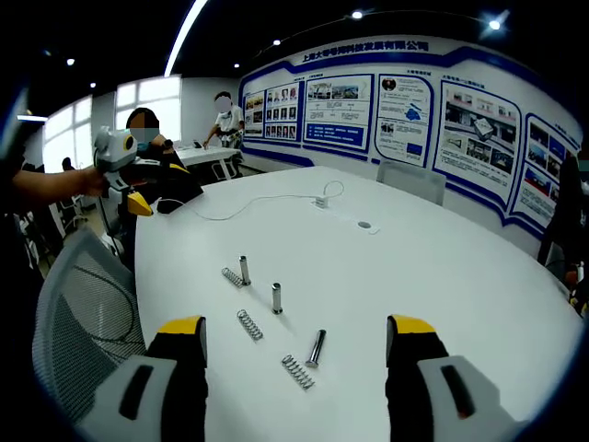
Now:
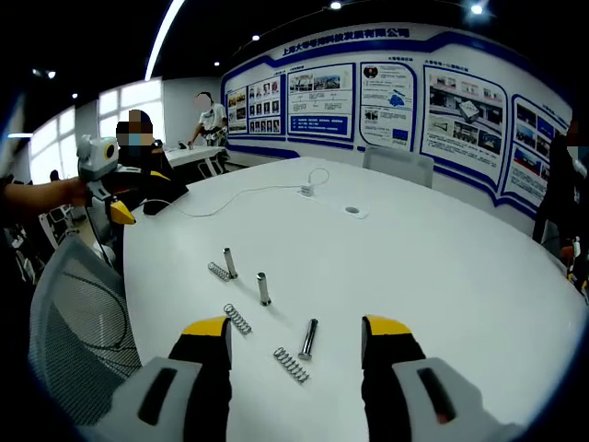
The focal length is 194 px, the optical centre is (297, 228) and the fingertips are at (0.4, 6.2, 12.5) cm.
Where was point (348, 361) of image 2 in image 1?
[351, 371]
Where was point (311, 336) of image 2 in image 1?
[319, 345]
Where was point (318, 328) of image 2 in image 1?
[326, 338]
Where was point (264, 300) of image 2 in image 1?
[276, 309]
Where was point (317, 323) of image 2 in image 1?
[326, 334]
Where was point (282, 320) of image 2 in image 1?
[291, 329]
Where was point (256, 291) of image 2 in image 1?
[269, 299]
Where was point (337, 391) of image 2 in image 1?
[341, 399]
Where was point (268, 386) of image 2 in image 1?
[274, 390]
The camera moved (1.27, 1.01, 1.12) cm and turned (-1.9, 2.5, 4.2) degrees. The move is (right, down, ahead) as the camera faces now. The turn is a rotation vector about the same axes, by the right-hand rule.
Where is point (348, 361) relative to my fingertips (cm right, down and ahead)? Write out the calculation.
Match in image 1: (351, 371)
Lens distortion: too large to triangulate
Depth ~ 19.1 cm
Right of the camera ~ 6.2 cm
Down from the camera ~ 16.3 cm
From the fingertips = (right, down, depth) - fingertips = (6.2, 16.3, 19.1) - (0.4, 6.2, 12.5) = (5.8, 10.1, 6.6) cm
If I closed now, would that point be between the fingertips? no
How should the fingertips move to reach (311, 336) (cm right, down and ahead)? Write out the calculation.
Match in image 1: (319, 345)
Lens distortion: too large to triangulate
Depth ~ 21.7 cm
Right of the camera ~ 1.7 cm
Down from the camera ~ 13.6 cm
From the fingertips = (right, down, depth) - fingertips = (1.7, 13.6, 21.7) - (0.4, 6.2, 12.5) = (1.3, 7.4, 9.2) cm
If I closed now, would that point be between the fingertips? no
